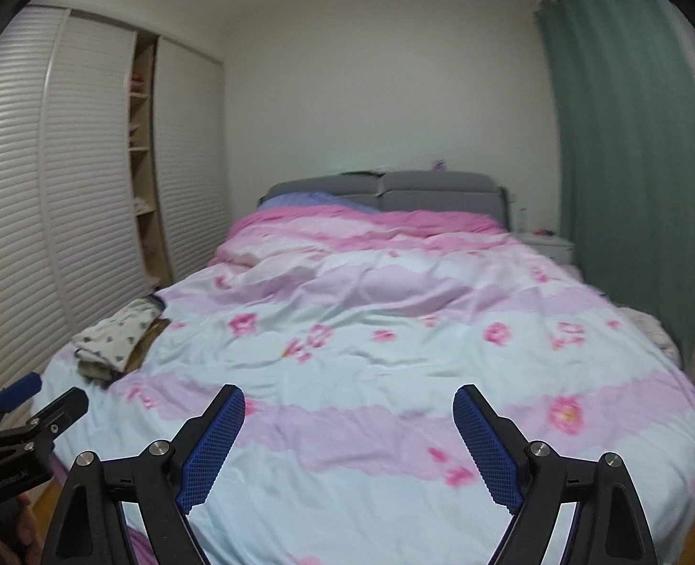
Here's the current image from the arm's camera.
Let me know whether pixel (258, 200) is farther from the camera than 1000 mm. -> yes
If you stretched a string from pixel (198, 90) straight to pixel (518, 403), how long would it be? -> 2768 mm
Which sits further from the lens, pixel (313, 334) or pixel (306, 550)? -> pixel (313, 334)
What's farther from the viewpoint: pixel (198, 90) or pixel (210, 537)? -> pixel (198, 90)
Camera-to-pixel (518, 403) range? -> 388 mm
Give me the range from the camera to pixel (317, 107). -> 2189 mm
